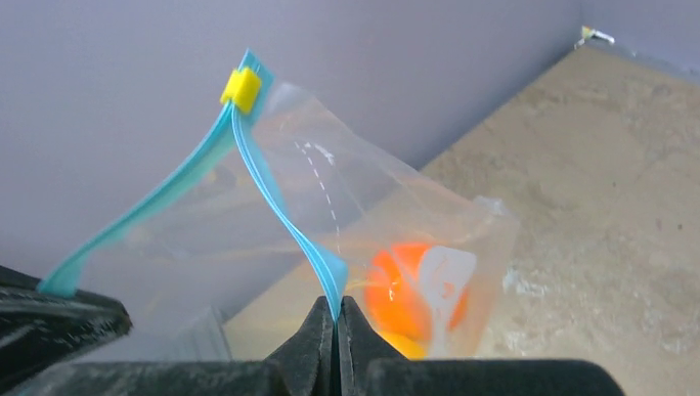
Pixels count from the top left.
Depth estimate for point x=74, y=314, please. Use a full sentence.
From where the picture was taken, point x=74, y=314 is about 17.7 centimetres away.
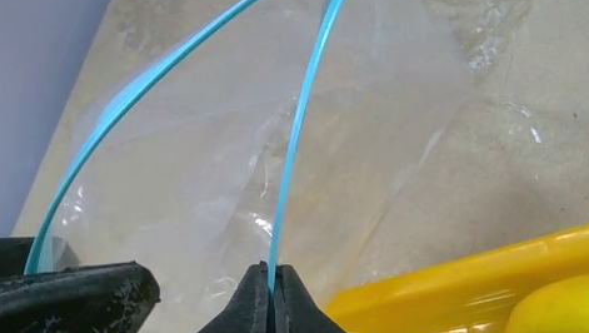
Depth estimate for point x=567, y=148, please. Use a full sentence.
From where the picture was taken, point x=567, y=148 is about 28.1 centimetres away.
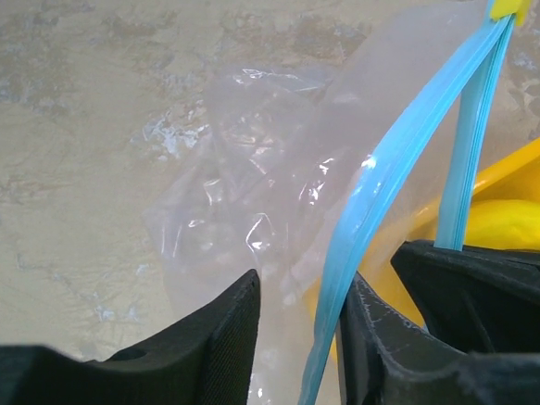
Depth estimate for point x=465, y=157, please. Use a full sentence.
From where the picture was taken, point x=465, y=157 is about 13.6 centimetres away.
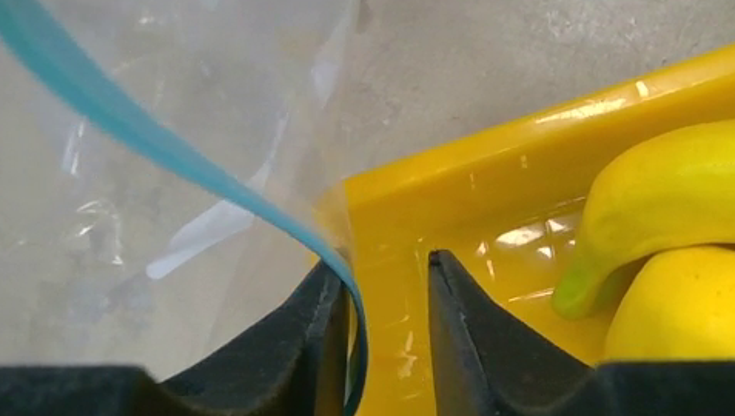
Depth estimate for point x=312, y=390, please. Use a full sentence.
From where the picture was taken, point x=312, y=390 is about 9.4 centimetres away.
